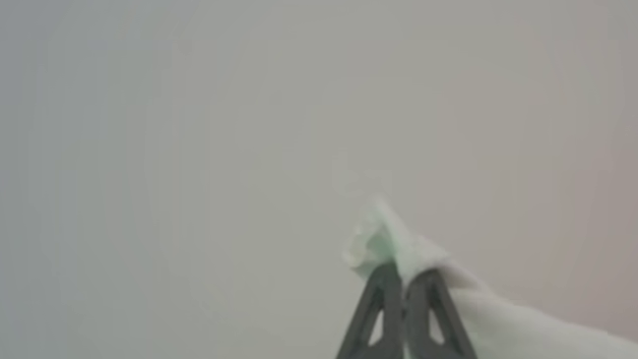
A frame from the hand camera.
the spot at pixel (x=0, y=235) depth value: 25.6 centimeters
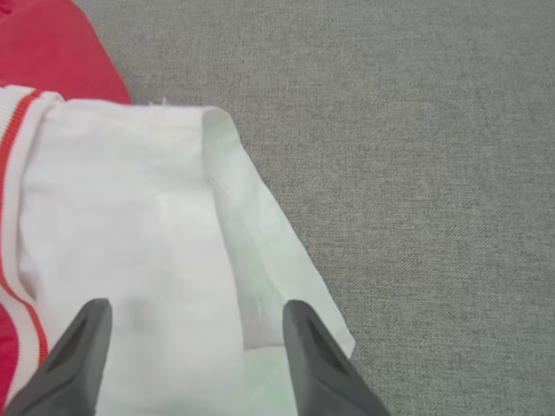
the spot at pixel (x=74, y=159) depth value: 11.7 centimeters
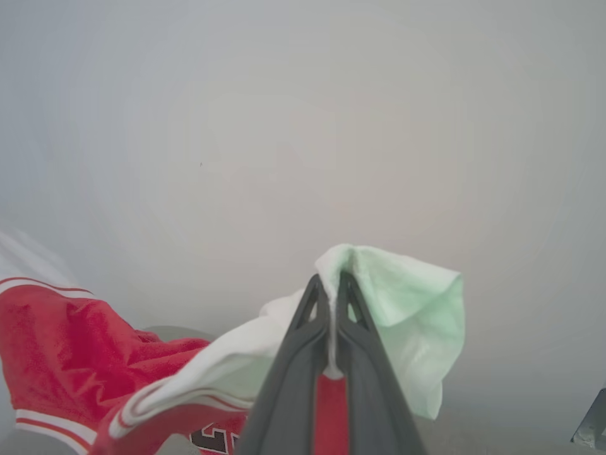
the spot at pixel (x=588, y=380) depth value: 48.6 centimeters
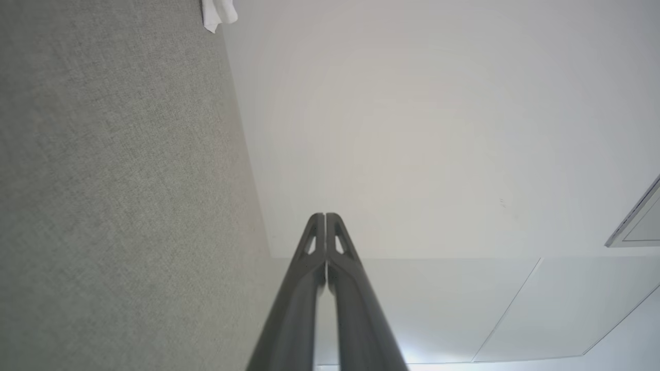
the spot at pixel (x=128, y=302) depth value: 15.6 centimeters
